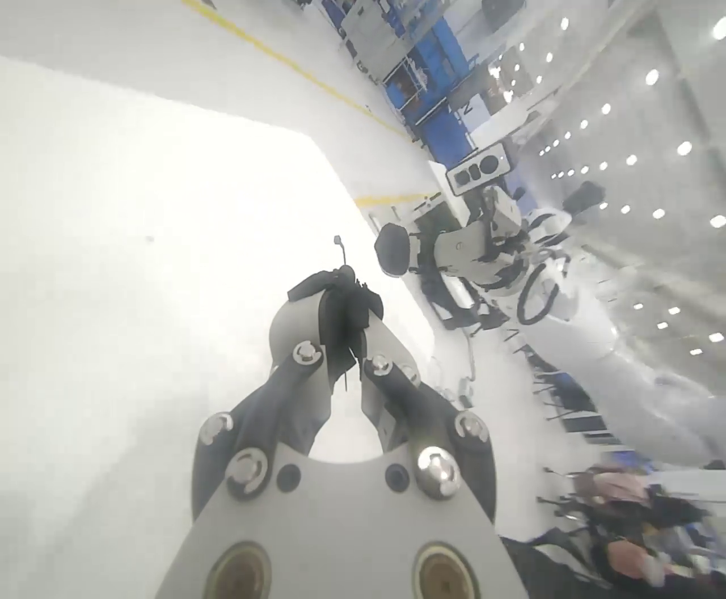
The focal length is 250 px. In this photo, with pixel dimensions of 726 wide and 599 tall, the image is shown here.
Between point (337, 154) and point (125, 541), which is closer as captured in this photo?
point (125, 541)

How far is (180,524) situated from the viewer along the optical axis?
0.181 metres

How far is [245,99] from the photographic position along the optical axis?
63.22 inches

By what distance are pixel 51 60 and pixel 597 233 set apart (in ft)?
22.733

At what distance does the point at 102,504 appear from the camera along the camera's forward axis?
0.160 metres

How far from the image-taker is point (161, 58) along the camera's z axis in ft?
3.975

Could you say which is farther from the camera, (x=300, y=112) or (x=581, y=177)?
(x=581, y=177)

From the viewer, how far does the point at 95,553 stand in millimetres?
151

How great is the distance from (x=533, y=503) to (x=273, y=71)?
4221 millimetres

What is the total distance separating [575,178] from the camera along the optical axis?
494.5 centimetres

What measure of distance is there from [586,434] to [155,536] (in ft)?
17.110

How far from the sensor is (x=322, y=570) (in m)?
0.045

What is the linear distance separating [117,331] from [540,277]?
0.391 m

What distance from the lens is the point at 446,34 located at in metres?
4.538

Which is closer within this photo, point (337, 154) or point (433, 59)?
point (337, 154)

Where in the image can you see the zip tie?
(338,240)

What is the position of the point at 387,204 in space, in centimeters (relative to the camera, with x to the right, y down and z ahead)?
(42.5, -102.6, 278.3)

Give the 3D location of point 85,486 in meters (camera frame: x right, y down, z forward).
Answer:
(-0.165, 0.118, 0.158)
